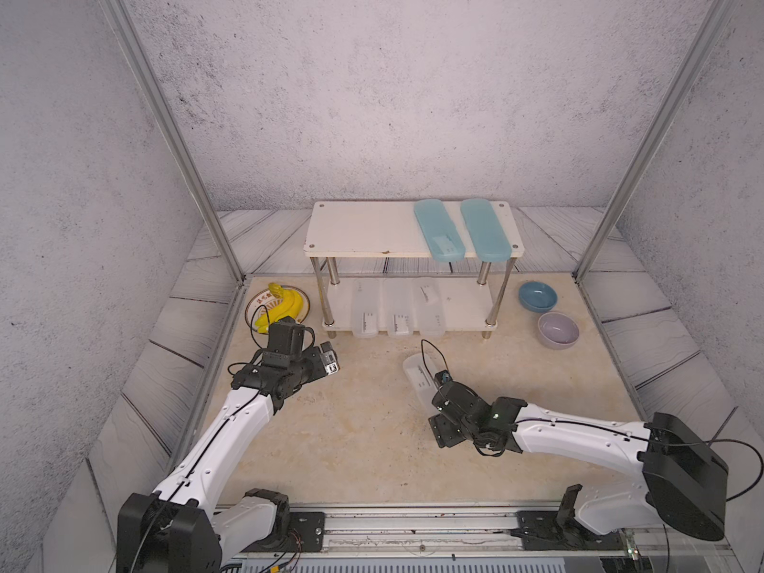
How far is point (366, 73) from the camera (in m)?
0.814
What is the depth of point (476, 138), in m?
0.923
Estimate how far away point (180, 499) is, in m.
0.410
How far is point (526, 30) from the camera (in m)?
0.753
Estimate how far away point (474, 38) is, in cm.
76.8
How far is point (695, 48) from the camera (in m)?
0.761
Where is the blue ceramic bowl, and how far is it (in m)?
(536, 296), 1.148 m
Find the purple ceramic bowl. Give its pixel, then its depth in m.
(558, 331), 1.050 m
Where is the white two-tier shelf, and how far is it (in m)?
(386, 229), 0.860 m
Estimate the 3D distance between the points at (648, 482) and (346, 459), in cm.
60.9
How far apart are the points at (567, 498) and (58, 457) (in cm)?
89.4
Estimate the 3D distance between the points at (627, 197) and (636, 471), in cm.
84.2
